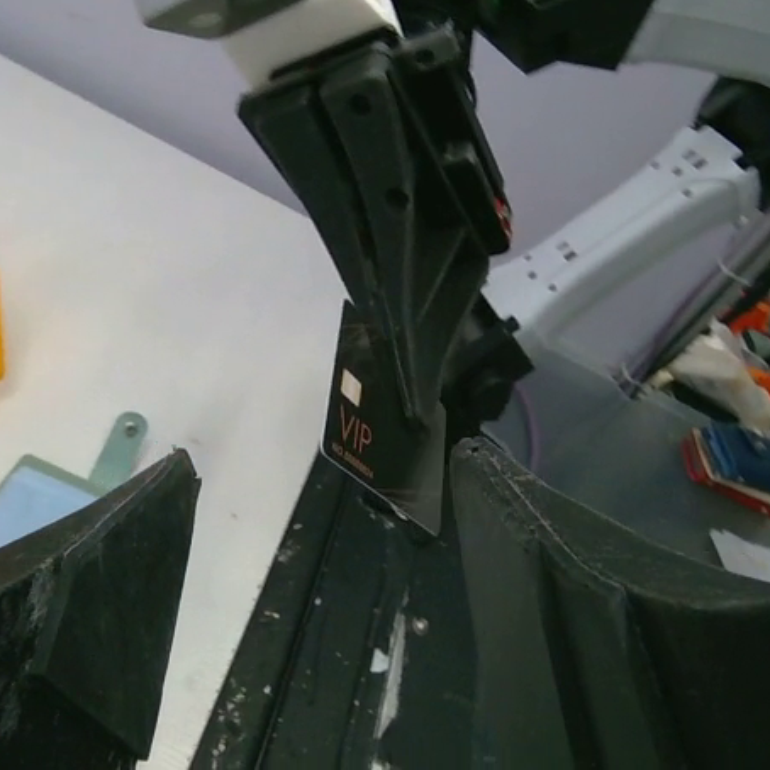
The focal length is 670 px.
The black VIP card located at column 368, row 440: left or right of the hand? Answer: Right
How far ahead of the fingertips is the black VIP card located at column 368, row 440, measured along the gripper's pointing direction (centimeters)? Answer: Around 6.0 centimeters
